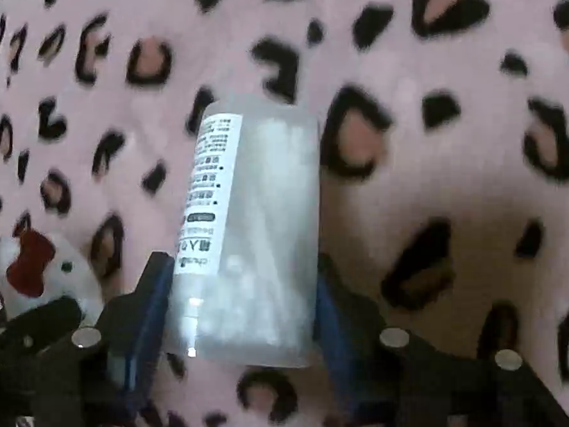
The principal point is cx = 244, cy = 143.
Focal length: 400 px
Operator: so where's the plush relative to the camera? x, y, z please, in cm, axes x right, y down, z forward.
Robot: (-8.2, 5.0, 14.9)
